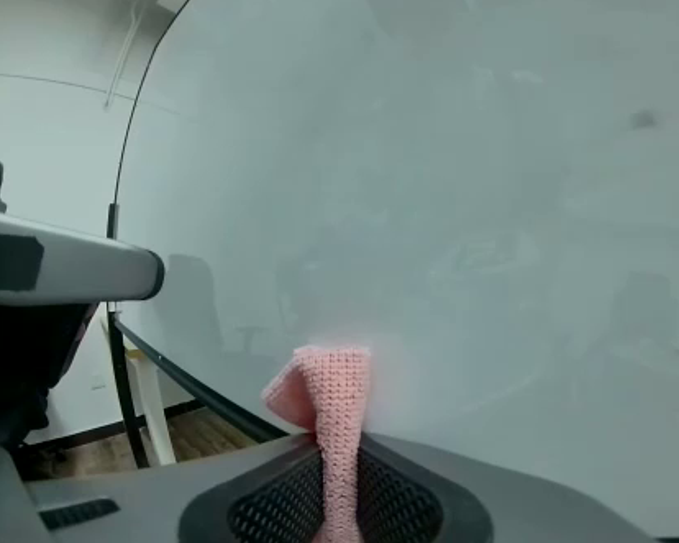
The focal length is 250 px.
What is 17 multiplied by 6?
17 multiplied by 6 is 102.

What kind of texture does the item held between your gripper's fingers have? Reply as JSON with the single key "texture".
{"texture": "bumpy, waffle-like weave"}

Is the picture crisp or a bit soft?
A bit soft

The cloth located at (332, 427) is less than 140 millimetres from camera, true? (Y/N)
Y.

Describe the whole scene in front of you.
My gripper is holding a pink textured cloth up against a large, pale, glossy board that shows faint reflections. To the left are a white wall, a grey and black piece of equipment, and a patch of wood-look floor.

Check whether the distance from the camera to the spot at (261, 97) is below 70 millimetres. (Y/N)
N.

